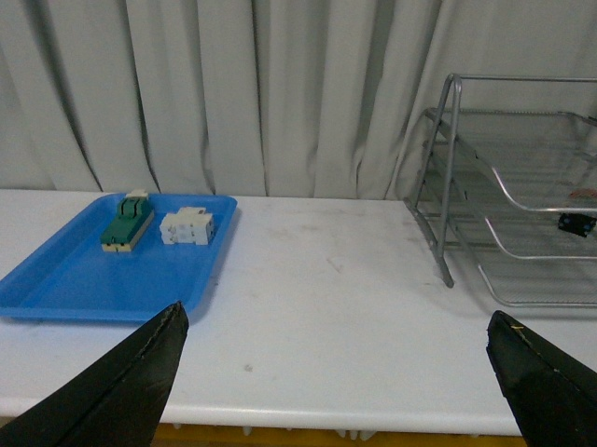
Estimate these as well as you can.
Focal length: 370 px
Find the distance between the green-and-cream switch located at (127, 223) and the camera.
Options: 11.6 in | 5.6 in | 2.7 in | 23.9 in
23.9 in
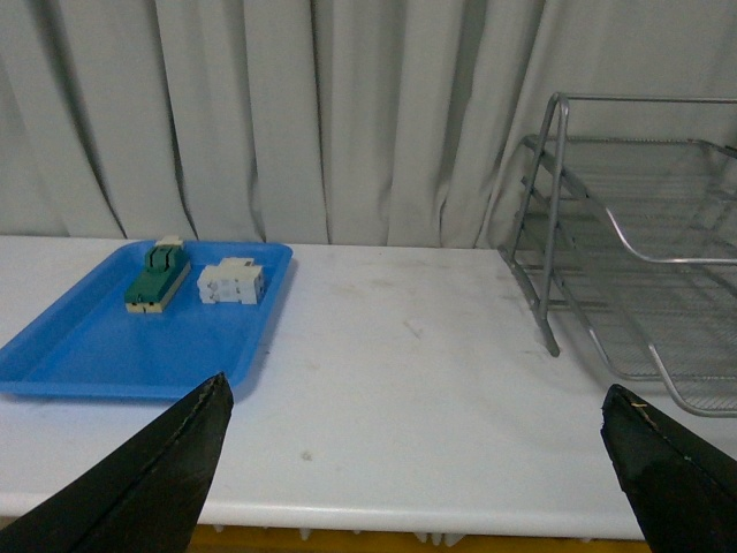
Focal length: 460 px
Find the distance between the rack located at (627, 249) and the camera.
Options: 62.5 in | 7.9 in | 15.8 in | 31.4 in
15.8 in
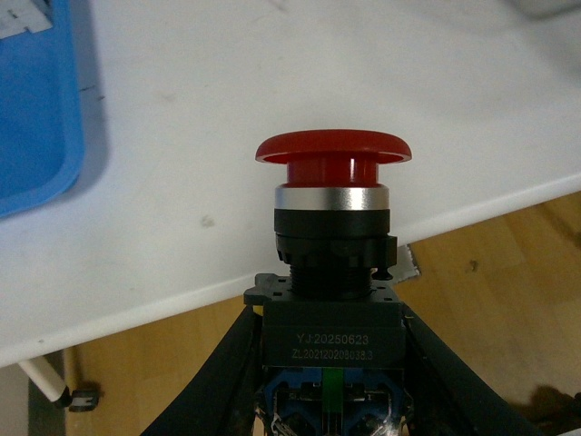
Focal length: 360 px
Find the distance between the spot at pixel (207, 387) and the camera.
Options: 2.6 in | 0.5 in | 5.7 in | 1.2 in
2.6 in
